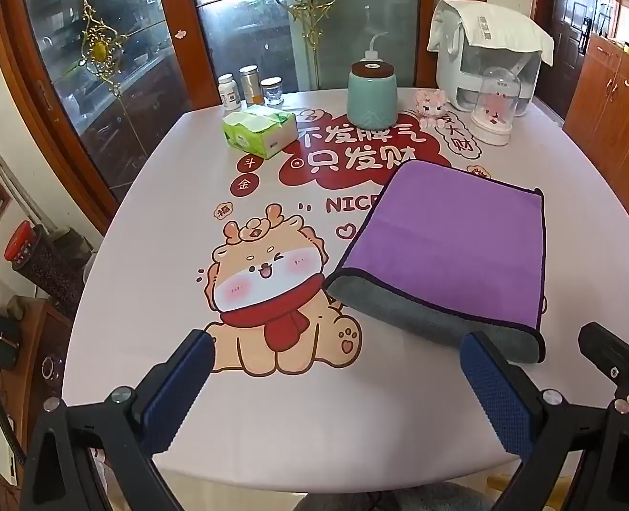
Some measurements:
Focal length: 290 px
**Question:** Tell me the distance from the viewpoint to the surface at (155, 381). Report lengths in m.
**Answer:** About 0.08m.

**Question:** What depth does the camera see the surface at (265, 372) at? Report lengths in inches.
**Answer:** About 13in.

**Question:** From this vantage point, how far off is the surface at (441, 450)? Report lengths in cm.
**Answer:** About 24cm.

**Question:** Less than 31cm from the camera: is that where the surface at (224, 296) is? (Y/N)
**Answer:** N.

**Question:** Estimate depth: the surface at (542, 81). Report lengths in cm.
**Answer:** About 202cm.

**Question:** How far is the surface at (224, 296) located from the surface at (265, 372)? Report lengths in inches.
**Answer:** About 5in.

